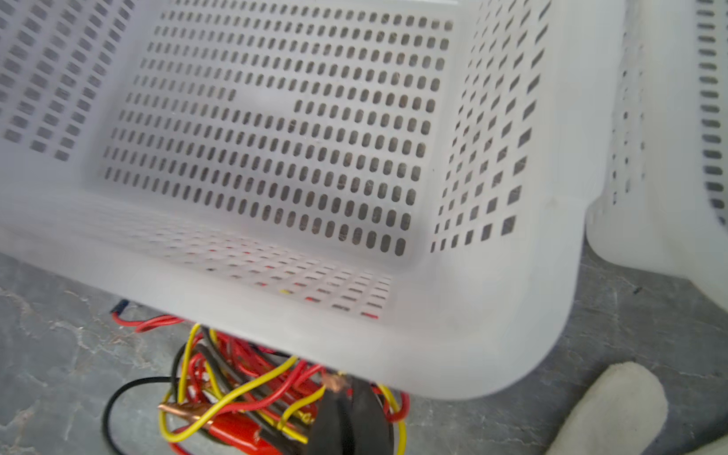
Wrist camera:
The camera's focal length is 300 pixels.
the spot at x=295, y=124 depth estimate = 8.6 in
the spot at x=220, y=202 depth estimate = 8.4 in
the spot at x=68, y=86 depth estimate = 8.3 in
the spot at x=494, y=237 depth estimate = 4.5 in
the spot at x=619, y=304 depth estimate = 7.1 in
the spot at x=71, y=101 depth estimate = 8.5 in
